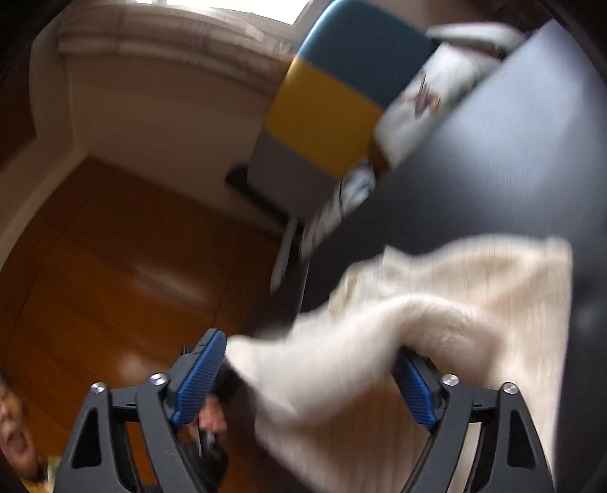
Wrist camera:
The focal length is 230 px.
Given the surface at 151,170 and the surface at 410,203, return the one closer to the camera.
The surface at 410,203
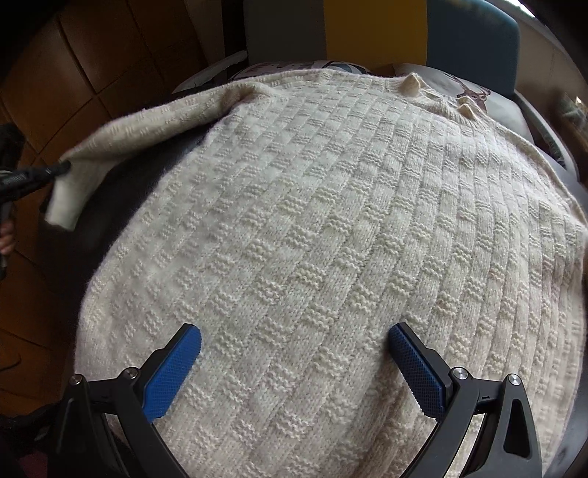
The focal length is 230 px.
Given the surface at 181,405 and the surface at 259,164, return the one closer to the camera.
The surface at 181,405
